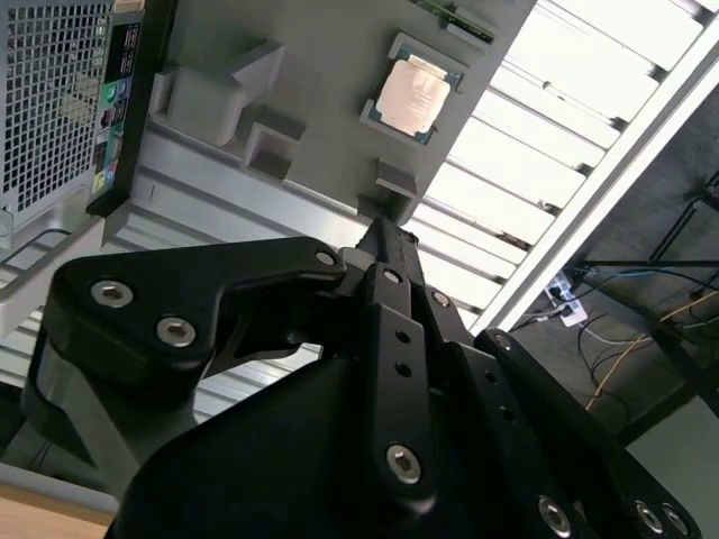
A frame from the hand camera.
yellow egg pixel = yellow egg not found
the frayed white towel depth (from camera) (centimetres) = not in frame
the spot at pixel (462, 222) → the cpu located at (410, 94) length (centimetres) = 12
